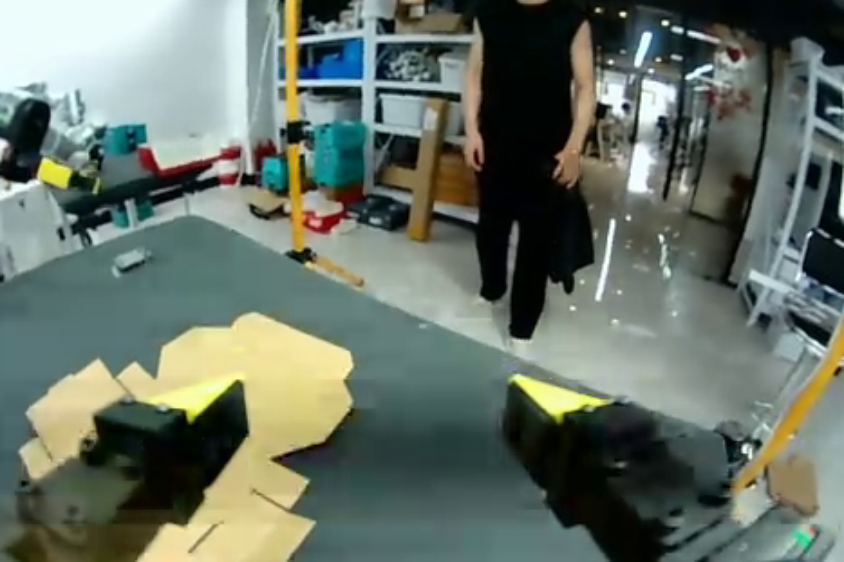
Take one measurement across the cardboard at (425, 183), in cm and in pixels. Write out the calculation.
Physical size ~ 97.9 cm
Endpoints: (417, 238), (438, 97)
Size in pixels = sqrt((438 - 417)**2 + (238 - 97)**2) = 143 px
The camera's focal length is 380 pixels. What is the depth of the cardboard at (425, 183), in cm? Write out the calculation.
Distance = focal length * physical size / size in pixels = 380 * 97.9 / 143 = 260.2 cm
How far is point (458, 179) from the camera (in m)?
2.645
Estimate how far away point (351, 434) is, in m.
0.352
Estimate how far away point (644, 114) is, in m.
3.891
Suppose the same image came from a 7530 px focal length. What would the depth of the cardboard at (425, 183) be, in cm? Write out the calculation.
Distance = focal length * physical size / size in pixels = 7530 * 97.9 / 143 = 5155.2 cm
